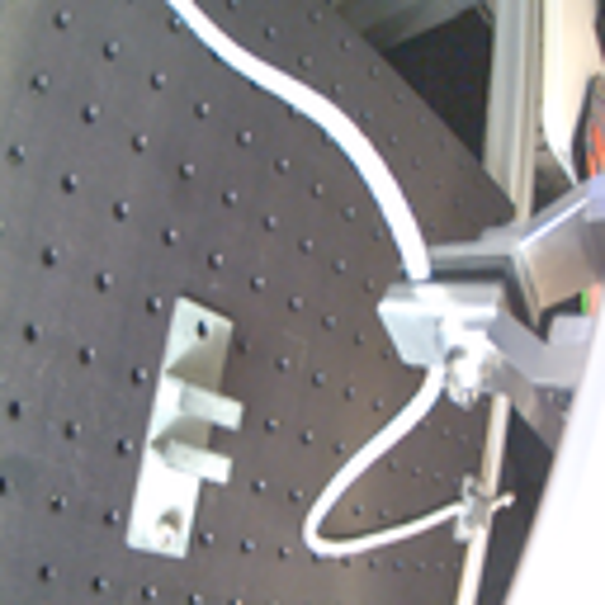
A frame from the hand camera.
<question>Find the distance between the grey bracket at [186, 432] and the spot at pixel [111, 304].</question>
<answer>about 2.2 inches</answer>
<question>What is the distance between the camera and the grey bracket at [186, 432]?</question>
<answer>about 8.7 inches</answer>
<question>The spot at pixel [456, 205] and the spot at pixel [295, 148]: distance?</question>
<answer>about 5.8 inches</answer>
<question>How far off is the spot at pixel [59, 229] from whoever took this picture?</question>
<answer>about 7.5 inches</answer>
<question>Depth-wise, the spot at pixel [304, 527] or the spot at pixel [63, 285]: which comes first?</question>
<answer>the spot at pixel [63, 285]</answer>
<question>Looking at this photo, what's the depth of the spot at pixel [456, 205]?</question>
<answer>about 13.9 inches</answer>
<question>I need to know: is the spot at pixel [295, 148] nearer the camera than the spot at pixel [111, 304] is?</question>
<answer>no</answer>
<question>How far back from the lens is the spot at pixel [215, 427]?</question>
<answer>about 9.3 inches</answer>
